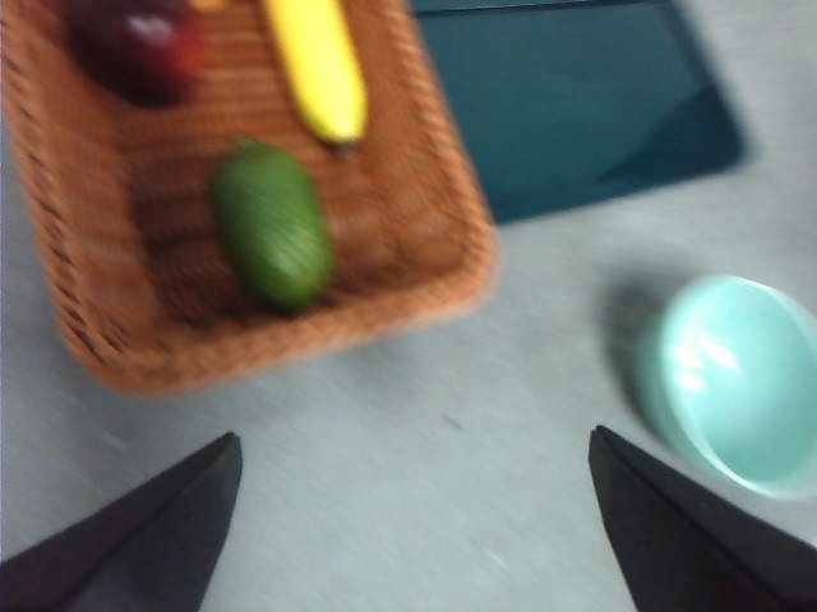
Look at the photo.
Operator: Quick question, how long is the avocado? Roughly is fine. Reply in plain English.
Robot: The span of the avocado along its longest direction is 9 centimetres.
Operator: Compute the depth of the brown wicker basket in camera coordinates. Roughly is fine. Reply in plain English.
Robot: In camera coordinates, the brown wicker basket has a depth of 25 centimetres.
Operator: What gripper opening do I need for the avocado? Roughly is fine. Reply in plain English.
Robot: The real width of the avocado is roughly 5 centimetres.
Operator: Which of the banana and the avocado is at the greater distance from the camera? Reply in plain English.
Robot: Given the banana and the avocado, the farther one from the lens is the banana.
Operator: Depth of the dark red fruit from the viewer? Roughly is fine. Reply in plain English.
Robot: The z-distance from the camera to the dark red fruit is 27 centimetres.
